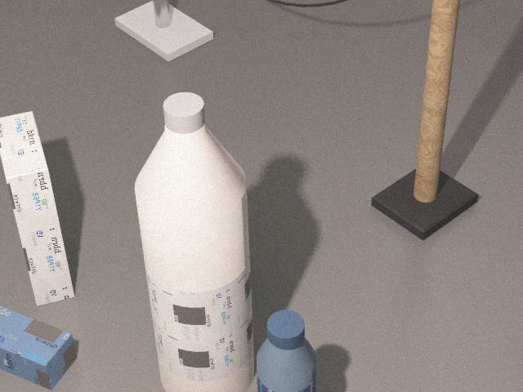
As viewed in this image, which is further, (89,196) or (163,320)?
(89,196)

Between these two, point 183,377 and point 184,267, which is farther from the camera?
point 183,377

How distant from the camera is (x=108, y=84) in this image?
52.45 inches

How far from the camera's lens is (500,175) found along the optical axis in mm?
1189

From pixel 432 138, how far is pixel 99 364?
0.398 meters

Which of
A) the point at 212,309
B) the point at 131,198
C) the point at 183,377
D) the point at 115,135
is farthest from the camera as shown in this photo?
the point at 115,135

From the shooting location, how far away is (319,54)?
1.371m

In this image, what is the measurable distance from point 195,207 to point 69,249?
0.352 m

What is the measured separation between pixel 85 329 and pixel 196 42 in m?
0.484

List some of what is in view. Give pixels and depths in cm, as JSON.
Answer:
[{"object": "box", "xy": [34, 208], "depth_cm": 97.7}]

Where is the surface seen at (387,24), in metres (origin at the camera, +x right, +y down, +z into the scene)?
(0.168, -0.229, 1.419)

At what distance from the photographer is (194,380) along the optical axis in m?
0.935

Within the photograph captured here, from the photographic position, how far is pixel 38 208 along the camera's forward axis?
979 mm

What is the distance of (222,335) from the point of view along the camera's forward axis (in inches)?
35.46

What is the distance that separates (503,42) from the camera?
1.382 metres

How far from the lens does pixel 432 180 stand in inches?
43.97

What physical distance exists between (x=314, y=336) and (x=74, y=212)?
311 mm

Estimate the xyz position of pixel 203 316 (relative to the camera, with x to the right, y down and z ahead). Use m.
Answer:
(-0.048, 0.099, 0.878)
